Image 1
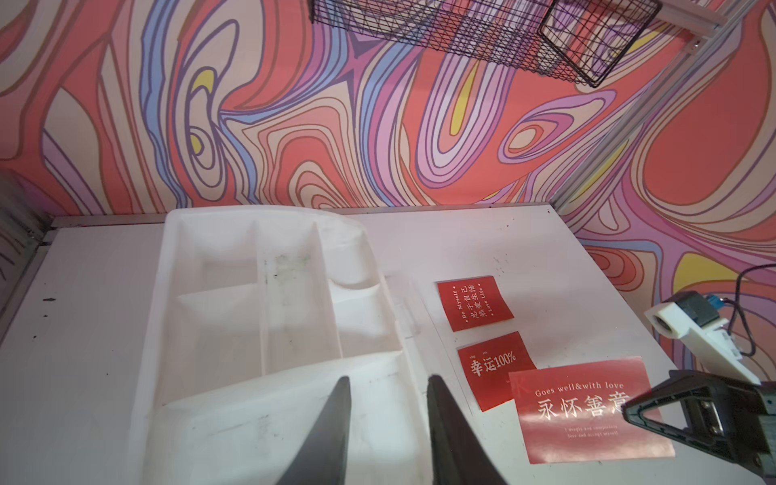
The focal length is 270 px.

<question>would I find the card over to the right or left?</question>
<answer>Right</answer>
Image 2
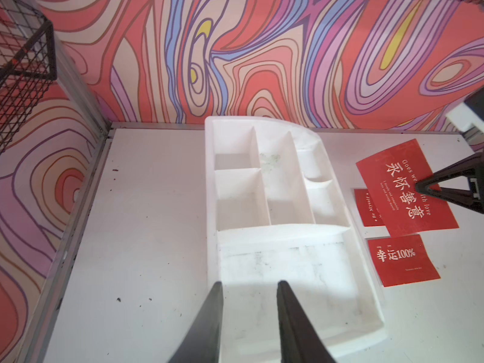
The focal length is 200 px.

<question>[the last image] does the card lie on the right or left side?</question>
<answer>Right</answer>
